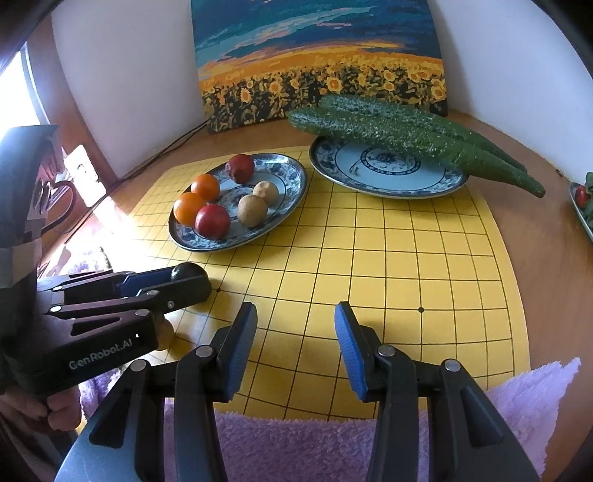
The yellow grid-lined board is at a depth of fourteen centimetres.
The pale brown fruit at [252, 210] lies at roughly eighteen centimetres from the camera.
